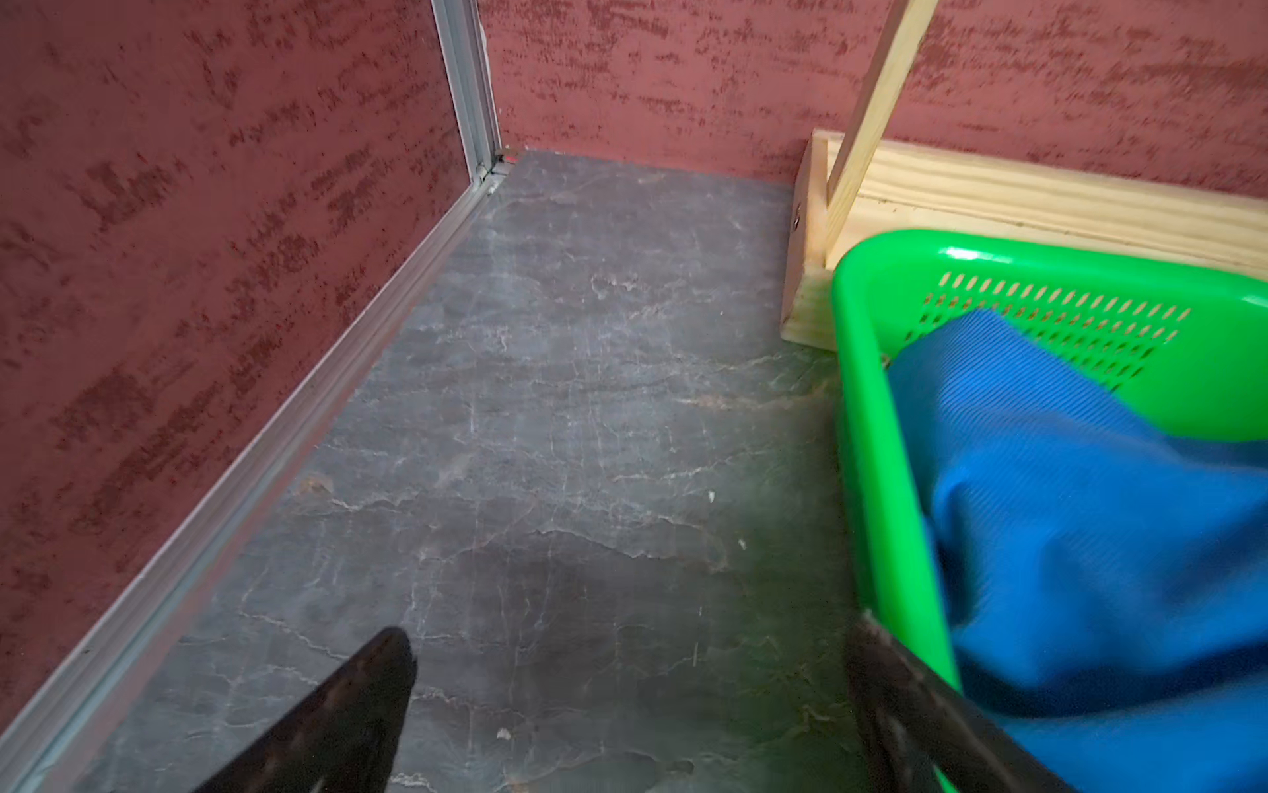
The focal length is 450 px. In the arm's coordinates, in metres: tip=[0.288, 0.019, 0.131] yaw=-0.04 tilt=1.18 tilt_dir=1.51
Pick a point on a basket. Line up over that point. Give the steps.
Basket: pixel (1142, 309)
Going straight down, the gripper lands at: (616, 722)
Gap right in the image ≈ 0.284 m
Gap up in the image ≈ 0.167 m
Image right, in the arm's axes = (cos(yaw), sin(yaw)) = (cos(-0.04), sin(-0.04)) = (0.999, -0.040)
Image up, in the arm's axes = (-sin(yaw), cos(yaw)) = (0.040, 0.999)
Move = gap right × image right + gap up × image up = 0.284 × (0.999, -0.040) + 0.167 × (0.040, 0.999) = (0.290, 0.155) m
Goal = tip + move = (0.288, 0.019) + (0.290, 0.155) = (0.578, 0.174) m
Distance to move = √(0.290² + 0.155²) = 0.329 m
Lined up to begin with (within 0.02 m)? 0.329 ≥ 0.02, so no
